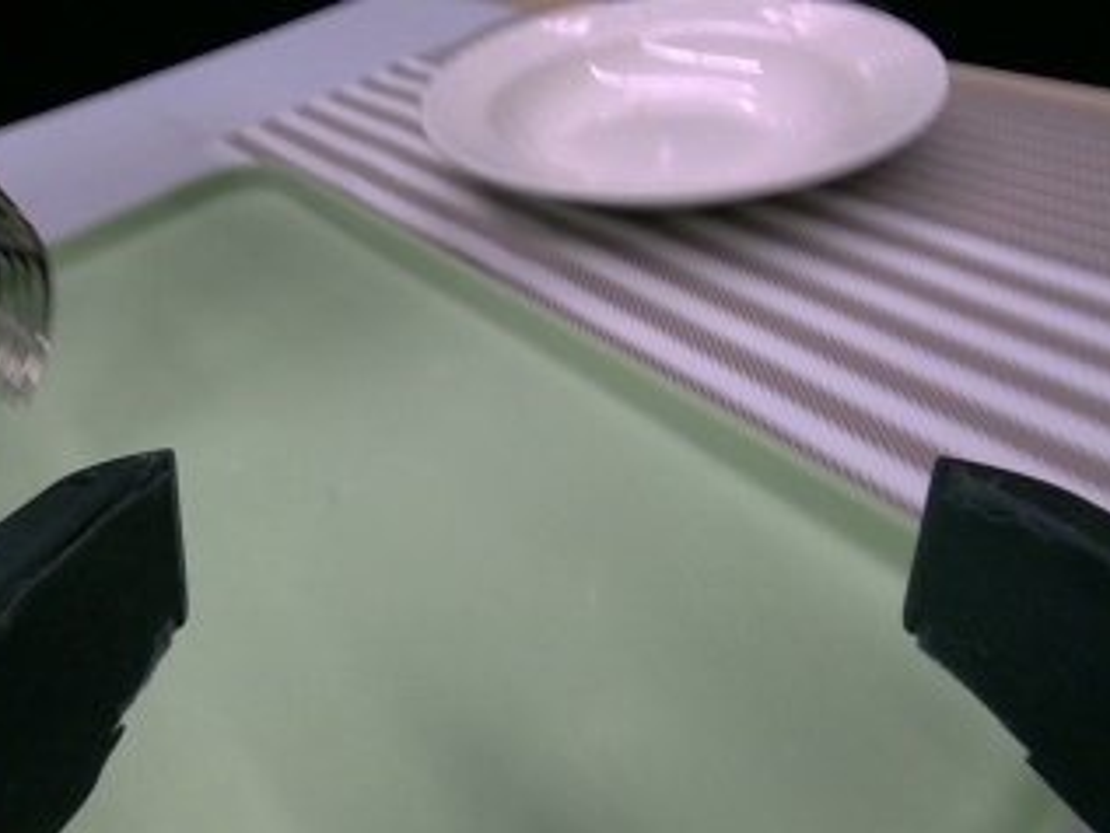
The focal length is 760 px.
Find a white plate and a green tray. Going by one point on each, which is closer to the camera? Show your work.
White plate: pixel (663, 103), depth ≈ 36.6 cm
Green tray: pixel (544, 635), depth ≈ 17.9 cm
Compare the depths: 17.9 < 36.6
Closer to the camera: green tray
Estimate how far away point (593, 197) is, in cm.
25.6
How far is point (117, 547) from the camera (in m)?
0.071
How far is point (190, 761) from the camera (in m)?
0.169
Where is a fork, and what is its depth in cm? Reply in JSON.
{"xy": [19, 337], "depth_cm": 30.5}
